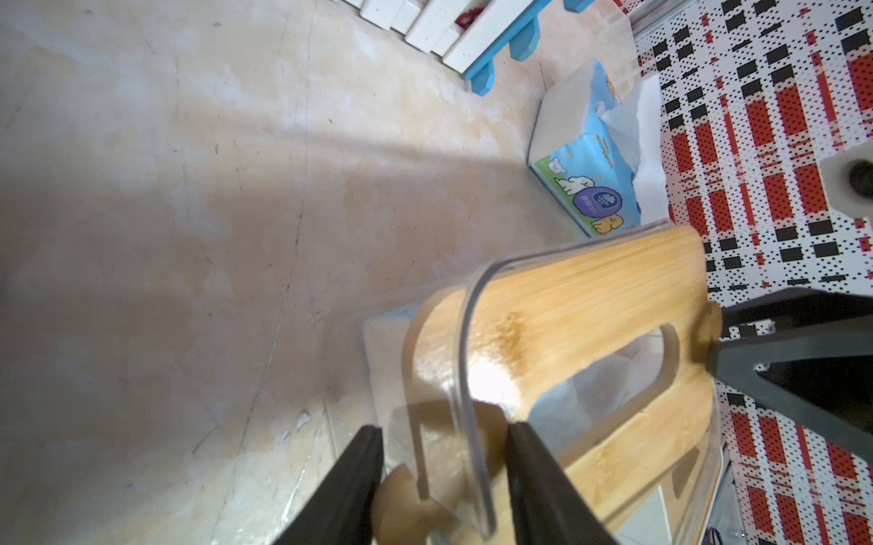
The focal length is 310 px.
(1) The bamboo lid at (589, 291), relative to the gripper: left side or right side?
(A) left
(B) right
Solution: (B)
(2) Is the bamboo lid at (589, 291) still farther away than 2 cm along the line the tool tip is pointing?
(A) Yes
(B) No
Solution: (A)
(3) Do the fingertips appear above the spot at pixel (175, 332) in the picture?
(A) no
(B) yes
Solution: (A)
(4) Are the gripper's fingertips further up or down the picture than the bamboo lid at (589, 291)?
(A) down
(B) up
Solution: (A)
